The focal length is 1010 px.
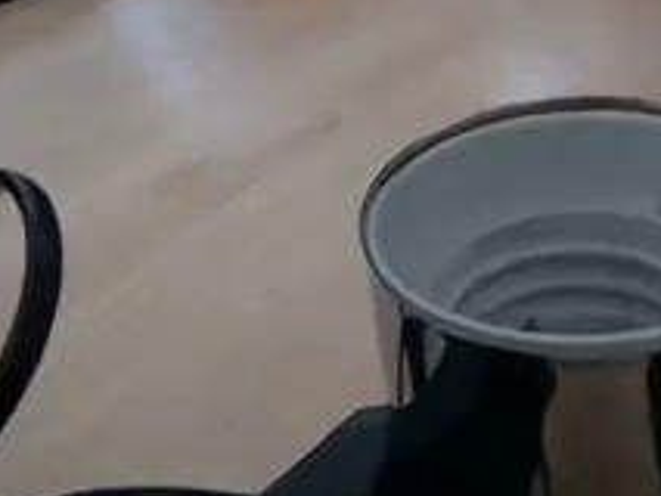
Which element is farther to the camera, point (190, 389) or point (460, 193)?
point (190, 389)

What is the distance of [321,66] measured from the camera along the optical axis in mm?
341

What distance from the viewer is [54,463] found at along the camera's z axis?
0.650 ft

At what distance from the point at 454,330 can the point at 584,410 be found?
13 millimetres

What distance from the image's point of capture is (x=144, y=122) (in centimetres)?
32.6

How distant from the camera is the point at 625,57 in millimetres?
309

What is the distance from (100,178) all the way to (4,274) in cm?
4.7

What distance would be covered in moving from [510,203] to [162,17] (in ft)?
1.08

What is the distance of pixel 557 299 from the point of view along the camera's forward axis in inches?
3.81

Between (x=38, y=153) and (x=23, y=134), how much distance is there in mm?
17

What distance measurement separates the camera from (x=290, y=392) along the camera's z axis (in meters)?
0.20

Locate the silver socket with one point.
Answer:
(581, 323)

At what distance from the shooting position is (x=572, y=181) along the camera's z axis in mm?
99

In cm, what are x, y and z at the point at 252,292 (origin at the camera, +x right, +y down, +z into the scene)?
(-1.7, 1.0, 23.4)

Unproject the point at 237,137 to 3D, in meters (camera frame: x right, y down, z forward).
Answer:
(-0.026, -0.032, 0.304)

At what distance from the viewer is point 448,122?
29.1 cm

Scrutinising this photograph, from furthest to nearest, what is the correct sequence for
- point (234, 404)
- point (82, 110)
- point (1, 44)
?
1. point (1, 44)
2. point (82, 110)
3. point (234, 404)

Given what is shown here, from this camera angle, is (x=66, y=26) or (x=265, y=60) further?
(x=66, y=26)
